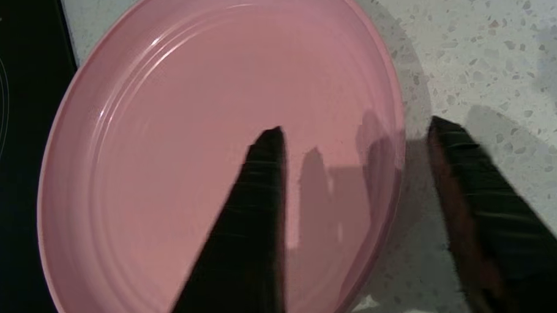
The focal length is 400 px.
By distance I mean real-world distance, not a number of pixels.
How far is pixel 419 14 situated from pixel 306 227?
10.9cm

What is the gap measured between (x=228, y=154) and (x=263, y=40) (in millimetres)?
64

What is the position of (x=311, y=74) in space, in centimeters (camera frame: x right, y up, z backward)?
(1.6, 4.1, -19.6)

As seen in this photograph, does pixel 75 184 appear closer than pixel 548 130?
No

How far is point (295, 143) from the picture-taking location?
0.631 feet

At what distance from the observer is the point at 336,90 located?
18.8cm

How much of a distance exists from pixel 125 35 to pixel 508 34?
0.206m

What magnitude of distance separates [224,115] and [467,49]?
0.407ft

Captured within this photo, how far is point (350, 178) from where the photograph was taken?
0.576 feet

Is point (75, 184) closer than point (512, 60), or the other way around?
point (512, 60)

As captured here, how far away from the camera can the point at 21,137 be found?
11.89 inches

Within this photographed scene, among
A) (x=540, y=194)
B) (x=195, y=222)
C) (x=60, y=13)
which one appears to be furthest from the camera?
(x=60, y=13)

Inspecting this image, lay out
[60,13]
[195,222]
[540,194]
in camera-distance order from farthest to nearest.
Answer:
1. [60,13]
2. [195,222]
3. [540,194]

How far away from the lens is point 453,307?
0.479 feet

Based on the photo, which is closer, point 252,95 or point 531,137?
point 531,137

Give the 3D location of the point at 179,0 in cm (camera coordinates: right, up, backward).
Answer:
(-5.6, 8.9, -23.4)

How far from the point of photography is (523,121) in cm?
14.3

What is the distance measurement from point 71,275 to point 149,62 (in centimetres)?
12.6

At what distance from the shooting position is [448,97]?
0.523 ft

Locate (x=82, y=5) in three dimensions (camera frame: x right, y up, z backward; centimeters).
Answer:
(-14.4, 11.2, -31.2)

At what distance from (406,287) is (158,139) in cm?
15.5

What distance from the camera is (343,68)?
0.615ft

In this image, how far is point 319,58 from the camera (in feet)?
0.640
